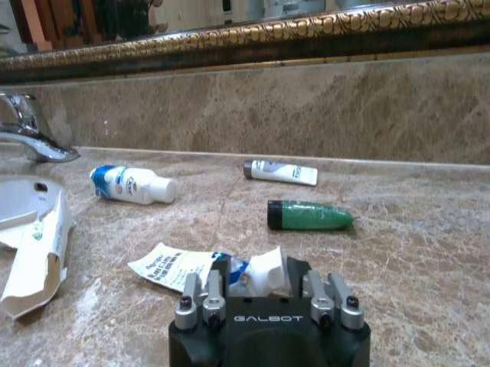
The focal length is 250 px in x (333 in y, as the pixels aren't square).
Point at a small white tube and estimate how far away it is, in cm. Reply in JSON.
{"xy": [280, 172], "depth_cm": 38.2}
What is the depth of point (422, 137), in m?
0.372
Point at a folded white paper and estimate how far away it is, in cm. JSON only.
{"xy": [34, 245], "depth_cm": 27.2}
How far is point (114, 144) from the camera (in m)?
0.610
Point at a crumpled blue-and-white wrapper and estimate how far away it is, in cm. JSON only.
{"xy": [178, 266], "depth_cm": 25.6}
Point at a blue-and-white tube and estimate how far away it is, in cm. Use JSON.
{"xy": [129, 186], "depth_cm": 36.6}
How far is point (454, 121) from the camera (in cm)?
35.3
